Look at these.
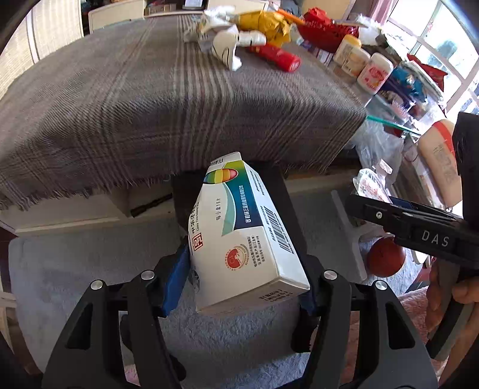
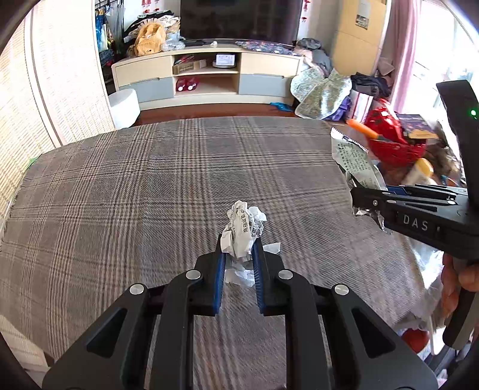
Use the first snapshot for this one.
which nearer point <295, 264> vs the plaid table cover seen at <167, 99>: point <295, 264>
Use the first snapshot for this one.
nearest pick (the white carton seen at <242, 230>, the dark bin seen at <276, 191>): the white carton
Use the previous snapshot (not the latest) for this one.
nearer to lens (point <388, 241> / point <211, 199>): point <211, 199>
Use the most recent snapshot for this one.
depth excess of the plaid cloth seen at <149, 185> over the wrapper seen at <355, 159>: 12.2 cm
